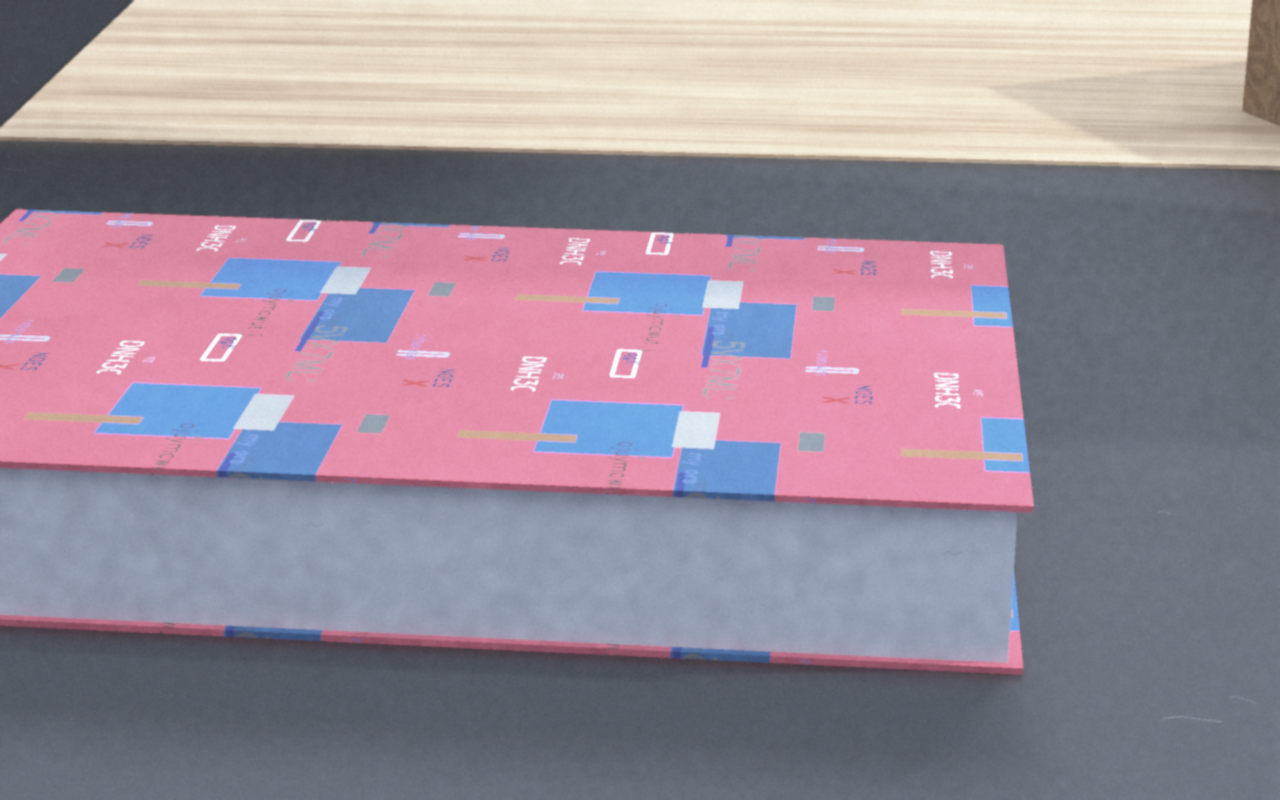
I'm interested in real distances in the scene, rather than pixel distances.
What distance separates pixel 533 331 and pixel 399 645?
0.230 feet

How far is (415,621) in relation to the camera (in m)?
0.39

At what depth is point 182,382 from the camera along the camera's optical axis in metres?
0.41

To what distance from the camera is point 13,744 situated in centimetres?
35.9

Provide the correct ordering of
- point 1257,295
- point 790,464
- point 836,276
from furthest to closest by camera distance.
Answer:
point 1257,295
point 836,276
point 790,464

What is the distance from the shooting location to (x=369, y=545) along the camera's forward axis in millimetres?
385

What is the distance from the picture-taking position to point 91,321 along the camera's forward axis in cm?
44.1

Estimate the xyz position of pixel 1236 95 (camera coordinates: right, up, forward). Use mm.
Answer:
(150, 76, 692)

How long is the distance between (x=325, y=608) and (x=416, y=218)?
0.21 metres

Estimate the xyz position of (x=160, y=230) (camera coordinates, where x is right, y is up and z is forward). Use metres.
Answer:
(-0.085, 0.030, 0.489)

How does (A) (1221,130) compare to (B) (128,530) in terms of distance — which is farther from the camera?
(A) (1221,130)

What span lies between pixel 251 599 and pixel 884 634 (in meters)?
0.09

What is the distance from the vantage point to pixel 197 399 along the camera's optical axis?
16.07 inches

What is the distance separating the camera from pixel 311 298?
0.45m

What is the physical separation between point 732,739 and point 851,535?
1.37 inches

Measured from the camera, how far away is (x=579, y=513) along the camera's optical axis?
0.38m

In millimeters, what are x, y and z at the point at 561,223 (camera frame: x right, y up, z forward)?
(-17, 37, 584)

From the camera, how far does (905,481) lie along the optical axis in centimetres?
38.1

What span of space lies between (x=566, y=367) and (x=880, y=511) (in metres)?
0.07

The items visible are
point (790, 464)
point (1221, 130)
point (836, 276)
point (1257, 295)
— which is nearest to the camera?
point (790, 464)

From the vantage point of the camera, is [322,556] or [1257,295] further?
[1257,295]

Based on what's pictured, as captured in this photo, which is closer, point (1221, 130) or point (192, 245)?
point (192, 245)

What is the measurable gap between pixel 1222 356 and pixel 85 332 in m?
0.21
